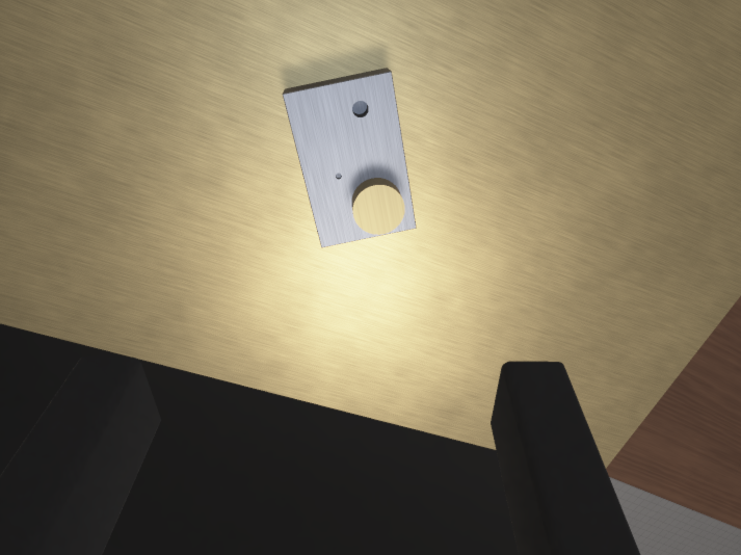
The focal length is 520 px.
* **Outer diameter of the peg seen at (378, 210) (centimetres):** 3.4 centimeters
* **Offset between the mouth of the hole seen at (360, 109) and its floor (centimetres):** 1.3 centimeters
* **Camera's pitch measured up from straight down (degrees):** 27°
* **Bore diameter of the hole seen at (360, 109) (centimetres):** 1.0 centimeters
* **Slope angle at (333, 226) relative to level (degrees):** 0°
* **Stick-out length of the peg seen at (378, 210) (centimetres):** 1.6 centimeters
